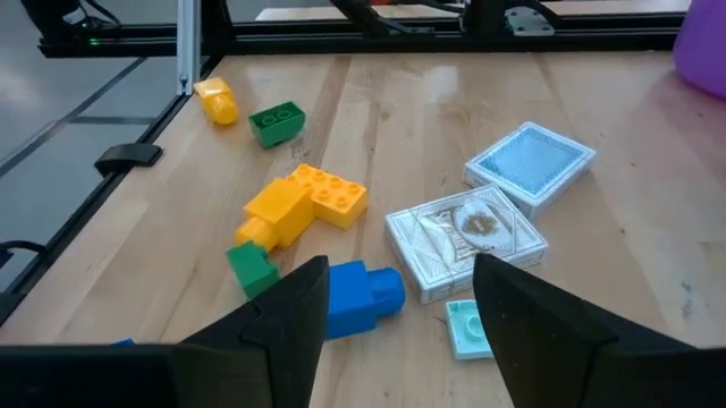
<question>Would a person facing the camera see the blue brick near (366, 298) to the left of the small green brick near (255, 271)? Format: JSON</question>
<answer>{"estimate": "yes"}</answer>
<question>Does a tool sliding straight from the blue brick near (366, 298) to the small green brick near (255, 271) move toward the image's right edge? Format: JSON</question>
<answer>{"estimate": "no"}</answer>
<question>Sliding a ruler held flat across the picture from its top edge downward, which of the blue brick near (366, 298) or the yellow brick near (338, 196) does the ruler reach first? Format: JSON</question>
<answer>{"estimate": "the yellow brick"}</answer>
